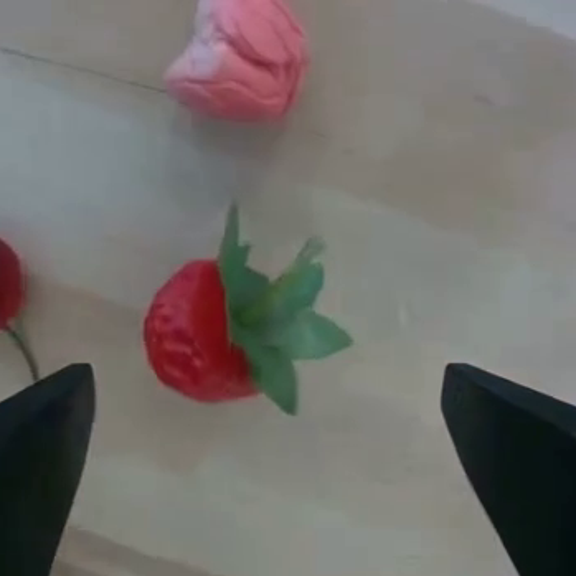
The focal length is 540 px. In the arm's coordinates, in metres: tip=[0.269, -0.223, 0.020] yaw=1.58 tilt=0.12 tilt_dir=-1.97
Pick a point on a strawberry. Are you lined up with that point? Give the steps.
Strawberry: pixel (233, 324)
Where the gripper would land: (286, 387)
Gap right in the image ≈ -0.011 m
Gap up in the image ≈ 0.013 m
Image right, in the arm's axes = (cos(yaw), sin(yaw)) = (cos(1.58), sin(1.58)) = (-0.009, 1.000)
Image up, in the arm's axes = (-sin(yaw), cos(yaw)) = (-1.000, -0.009)
Move = gap right * image right + gap up * image up = -0.011 * (-0.009, 1.000) + 0.013 * (-1.000, -0.009) = (-0.013, -0.011) m
Target = tip + move = (0.269, -0.223) + (-0.013, -0.011) = (0.256, -0.234) m
Length of the move = sqrt((-0.013)^2 + (-0.011)^2) = 0.017 m
Lined up (within 0.02 m)? 0.017 < 0.02, so yes
